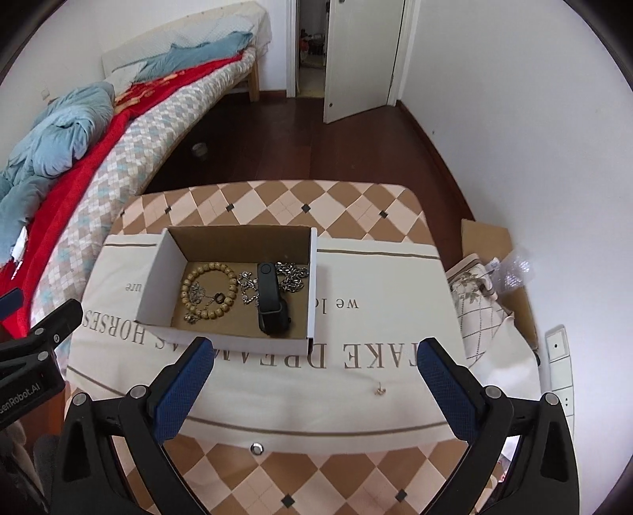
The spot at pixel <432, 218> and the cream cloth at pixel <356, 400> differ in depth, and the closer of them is the cream cloth at pixel <356, 400>.
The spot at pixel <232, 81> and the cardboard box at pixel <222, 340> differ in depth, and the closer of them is the cardboard box at pixel <222, 340>.
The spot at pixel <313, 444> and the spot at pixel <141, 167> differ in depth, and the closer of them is the spot at pixel <313, 444>.
